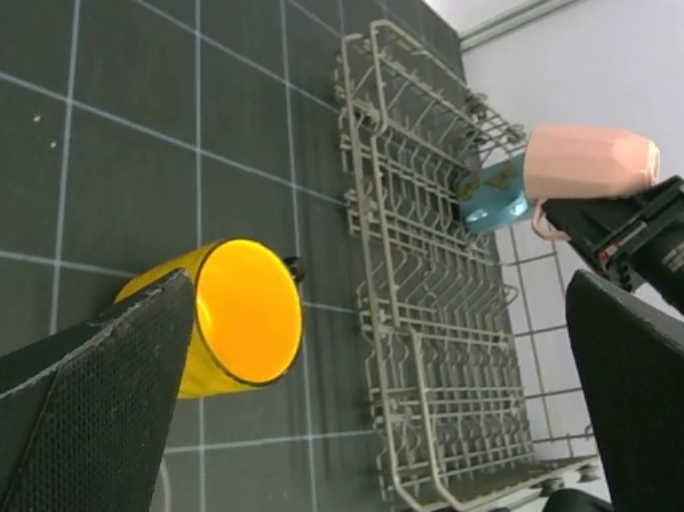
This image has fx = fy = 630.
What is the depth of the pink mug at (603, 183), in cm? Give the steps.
Actual size ≈ 11.3 cm
Endpoints: (524, 183), (654, 183)
Apparent size = 654 − 524 = 130 px
Depth = focal length × actual size / apparent size = 630 × 11.3 / 130 = 54.8 cm
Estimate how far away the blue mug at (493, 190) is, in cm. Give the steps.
Actual size ≈ 8.3 cm
Endpoints: (485, 168), (506, 226)
Apparent size = √((506 − 485)² + (226 − 168)²) = 62 px
Depth = focal length × actual size / apparent size = 630 × 8.3 / 62 = 84.3 cm
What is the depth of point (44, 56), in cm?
39.0
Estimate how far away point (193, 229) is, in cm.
45.3
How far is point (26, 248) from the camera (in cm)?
34.7
